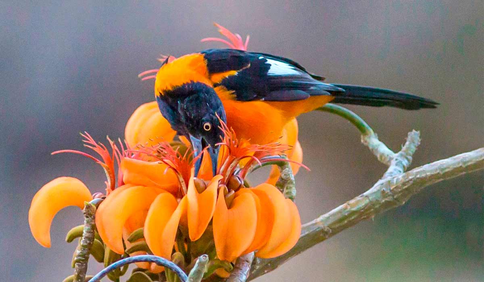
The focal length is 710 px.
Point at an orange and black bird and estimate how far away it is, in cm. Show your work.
Pixel: (251, 95)
Opposite edges: (156, 95), (437, 103)
Size in pixels = √((437 − 156)² + (103 − 95)²) = 281 px
Real size ≈ 18.8 cm
Depth = focal length × real size ÷ size in pixels = 710 × 18.8 ÷ 281 = 47.5 cm
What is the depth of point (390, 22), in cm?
59.5
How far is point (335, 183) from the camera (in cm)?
62.3
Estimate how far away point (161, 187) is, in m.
0.317
